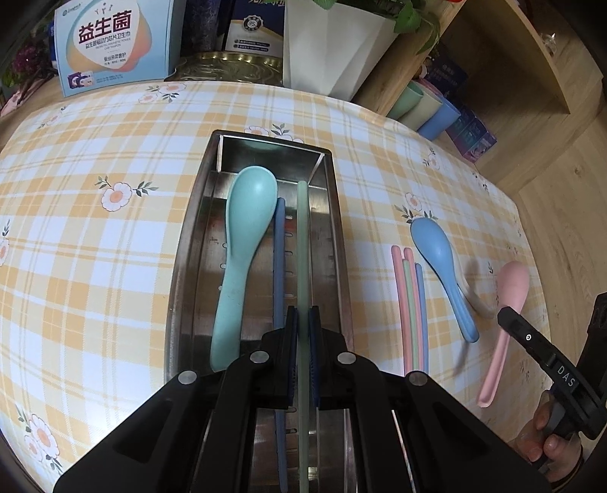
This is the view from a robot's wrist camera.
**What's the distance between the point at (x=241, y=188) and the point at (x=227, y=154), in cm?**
3.5 centimeters

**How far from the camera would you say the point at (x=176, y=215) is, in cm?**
15.8 centimeters

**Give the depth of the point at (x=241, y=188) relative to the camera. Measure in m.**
0.165 meters

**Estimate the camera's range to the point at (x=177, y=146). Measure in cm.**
18.5 centimeters

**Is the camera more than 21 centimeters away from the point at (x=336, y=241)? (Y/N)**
N

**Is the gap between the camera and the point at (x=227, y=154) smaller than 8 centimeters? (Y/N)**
N

